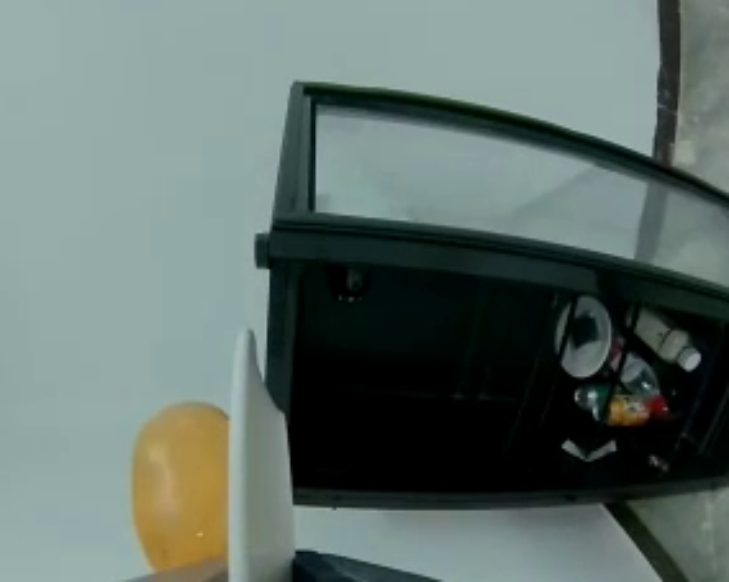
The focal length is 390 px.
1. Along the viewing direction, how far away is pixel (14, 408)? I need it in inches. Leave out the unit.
30.7
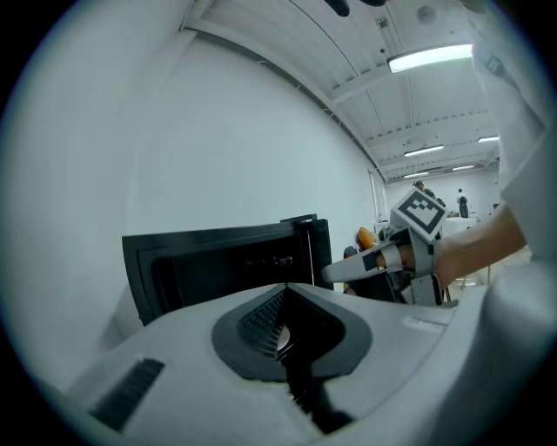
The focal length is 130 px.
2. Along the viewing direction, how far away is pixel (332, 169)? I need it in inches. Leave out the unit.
58.7
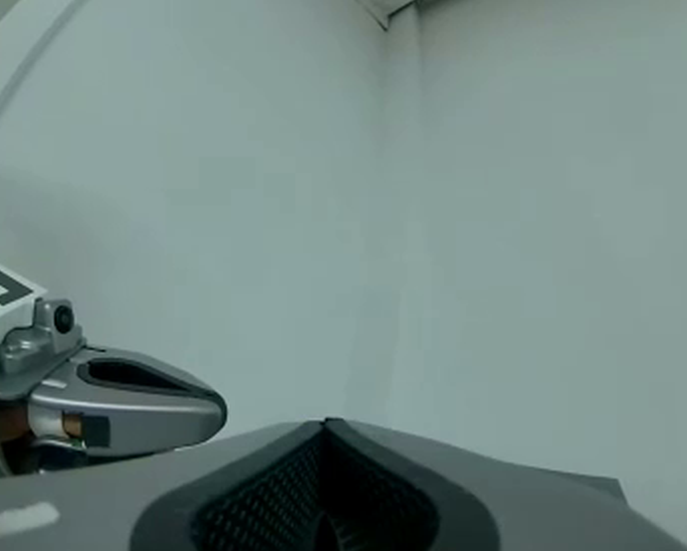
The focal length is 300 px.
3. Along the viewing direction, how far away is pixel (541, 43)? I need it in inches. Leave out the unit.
29.1
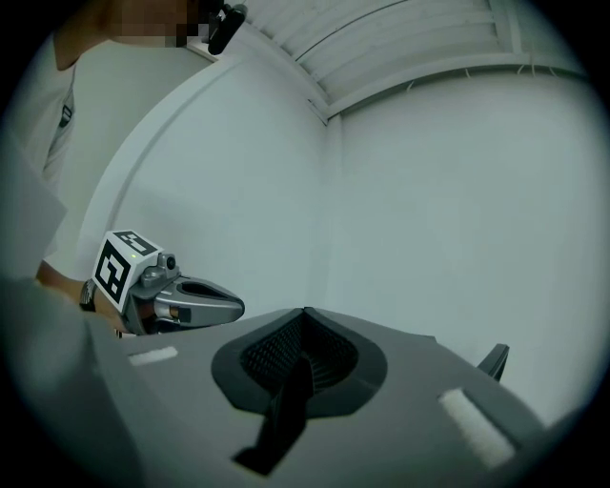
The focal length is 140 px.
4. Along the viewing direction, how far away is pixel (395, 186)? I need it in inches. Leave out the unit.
26.7
